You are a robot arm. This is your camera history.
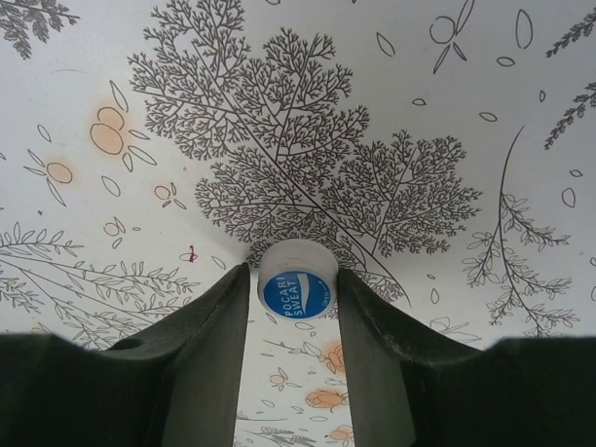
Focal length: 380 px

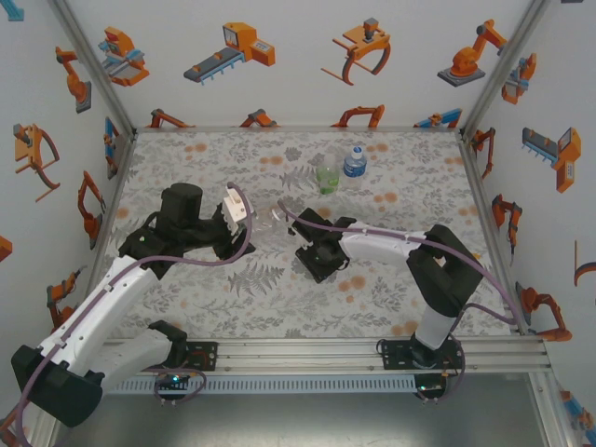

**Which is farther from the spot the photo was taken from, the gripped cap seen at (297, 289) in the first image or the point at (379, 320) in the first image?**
the gripped cap seen at (297, 289) in the first image

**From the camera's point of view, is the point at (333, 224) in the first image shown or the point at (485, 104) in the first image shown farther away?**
the point at (333, 224) in the first image shown

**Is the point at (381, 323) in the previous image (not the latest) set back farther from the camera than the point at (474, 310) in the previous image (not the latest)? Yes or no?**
no

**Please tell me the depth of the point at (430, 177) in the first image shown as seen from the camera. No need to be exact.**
13 cm

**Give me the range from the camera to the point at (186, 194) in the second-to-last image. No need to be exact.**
13 cm

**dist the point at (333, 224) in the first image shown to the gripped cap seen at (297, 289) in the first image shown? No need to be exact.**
3 cm

